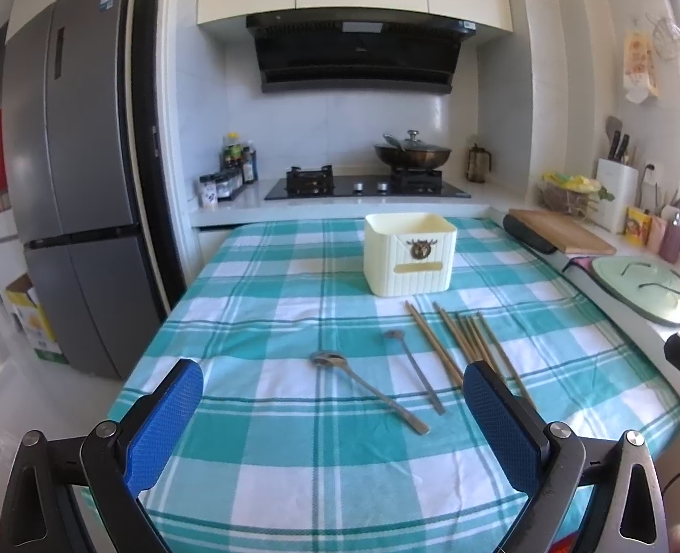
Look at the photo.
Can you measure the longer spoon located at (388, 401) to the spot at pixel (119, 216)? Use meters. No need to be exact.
1.02 meters

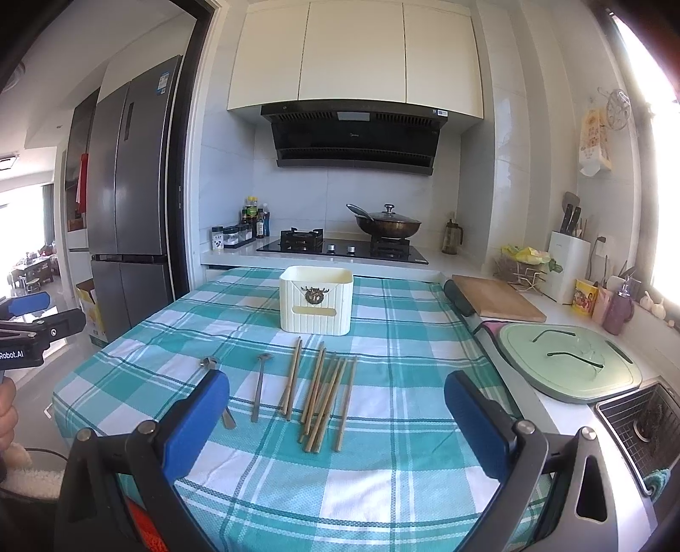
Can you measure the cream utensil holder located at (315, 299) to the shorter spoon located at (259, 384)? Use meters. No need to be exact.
0.22 meters

